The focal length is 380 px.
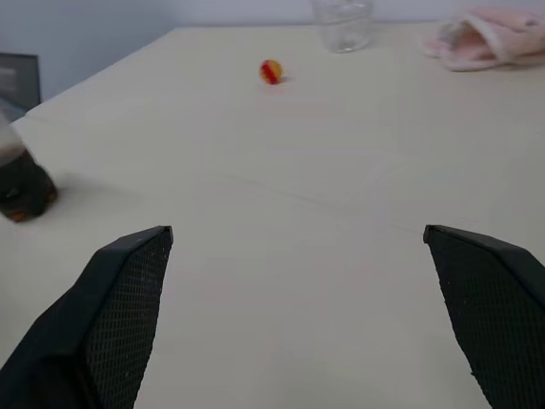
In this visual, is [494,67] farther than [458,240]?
Yes

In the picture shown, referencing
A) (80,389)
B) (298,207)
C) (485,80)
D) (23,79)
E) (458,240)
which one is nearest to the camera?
(80,389)

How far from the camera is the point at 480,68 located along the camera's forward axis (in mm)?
394

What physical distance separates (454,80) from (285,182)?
221 mm

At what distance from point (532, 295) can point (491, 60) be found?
1.331ft

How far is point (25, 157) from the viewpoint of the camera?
0.36m

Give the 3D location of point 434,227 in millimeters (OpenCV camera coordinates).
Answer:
(44, 6, 104)

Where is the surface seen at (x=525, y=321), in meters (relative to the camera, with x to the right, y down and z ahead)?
(0.044, 0.020, 0.066)

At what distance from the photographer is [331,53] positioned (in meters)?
0.52

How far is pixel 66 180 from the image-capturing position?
0.42 m

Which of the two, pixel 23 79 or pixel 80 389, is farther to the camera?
pixel 23 79

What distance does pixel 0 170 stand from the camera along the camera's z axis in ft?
1.11

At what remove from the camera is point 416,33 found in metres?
0.50

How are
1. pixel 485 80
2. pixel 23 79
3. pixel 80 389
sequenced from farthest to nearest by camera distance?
1. pixel 23 79
2. pixel 485 80
3. pixel 80 389

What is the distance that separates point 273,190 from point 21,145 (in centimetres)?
25.0

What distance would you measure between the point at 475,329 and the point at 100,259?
78mm

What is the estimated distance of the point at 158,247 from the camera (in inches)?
3.61

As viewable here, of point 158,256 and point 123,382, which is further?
point 158,256

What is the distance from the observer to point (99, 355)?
0.196ft

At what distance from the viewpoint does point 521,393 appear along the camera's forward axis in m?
0.07

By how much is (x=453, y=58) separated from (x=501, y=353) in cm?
41.7

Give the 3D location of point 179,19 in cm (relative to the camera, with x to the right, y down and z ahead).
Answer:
(-20.2, -40.3, 81.0)

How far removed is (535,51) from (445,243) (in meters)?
0.37
